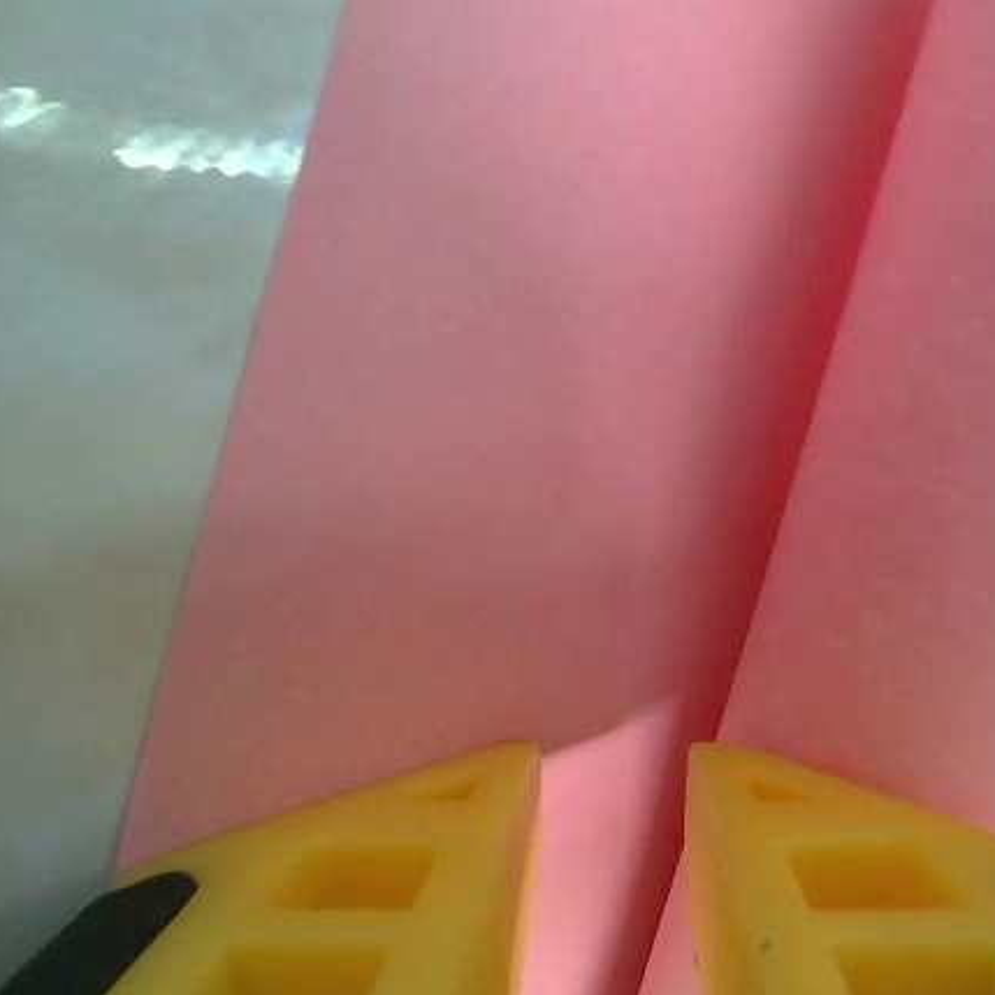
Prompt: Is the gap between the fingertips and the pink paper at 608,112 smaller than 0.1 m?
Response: yep

